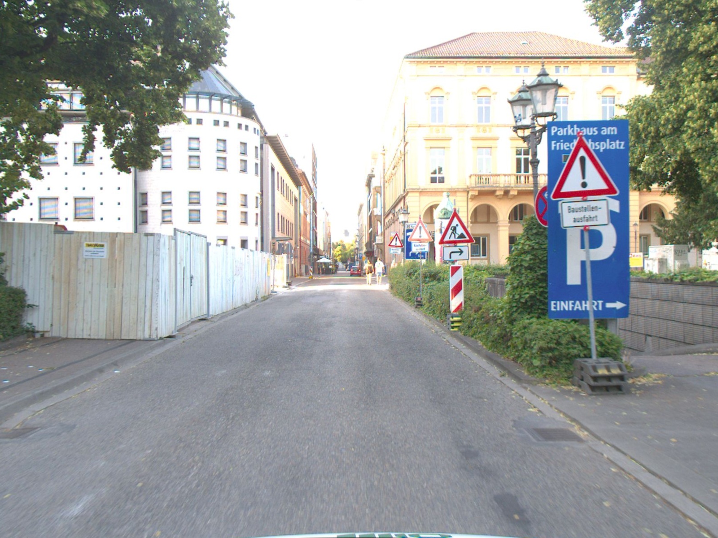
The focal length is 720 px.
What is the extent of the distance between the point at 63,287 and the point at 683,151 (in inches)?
687

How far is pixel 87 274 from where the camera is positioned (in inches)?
558

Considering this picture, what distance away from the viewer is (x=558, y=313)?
9.84m

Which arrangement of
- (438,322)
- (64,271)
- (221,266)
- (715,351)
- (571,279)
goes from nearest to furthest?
(571,279) → (715,351) → (64,271) → (438,322) → (221,266)

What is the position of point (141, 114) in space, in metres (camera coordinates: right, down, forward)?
(-4.99, -3.39, 16.60)

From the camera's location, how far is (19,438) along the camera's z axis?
6840mm

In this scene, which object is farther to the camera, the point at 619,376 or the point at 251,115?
the point at 251,115

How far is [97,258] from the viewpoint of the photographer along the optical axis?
14.2 m

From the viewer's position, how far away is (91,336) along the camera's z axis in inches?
558

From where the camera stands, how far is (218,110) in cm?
5338

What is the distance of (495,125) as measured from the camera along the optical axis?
5964 cm

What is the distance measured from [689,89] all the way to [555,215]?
14113mm

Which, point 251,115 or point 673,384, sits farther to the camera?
point 251,115

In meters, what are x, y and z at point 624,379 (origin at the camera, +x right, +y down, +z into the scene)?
(3.09, 1.23, 8.45)

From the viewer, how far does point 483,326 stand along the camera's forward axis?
13811mm

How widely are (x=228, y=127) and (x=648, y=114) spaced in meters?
35.1

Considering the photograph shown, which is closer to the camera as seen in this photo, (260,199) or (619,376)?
(619,376)

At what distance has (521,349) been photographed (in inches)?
428

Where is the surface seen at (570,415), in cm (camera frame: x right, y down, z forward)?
(216, 143, 742)

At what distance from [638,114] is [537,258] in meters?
13.5

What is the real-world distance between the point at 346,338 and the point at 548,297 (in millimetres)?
5001

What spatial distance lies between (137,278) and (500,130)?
162ft

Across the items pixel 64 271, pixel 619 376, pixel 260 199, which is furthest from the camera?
pixel 260 199
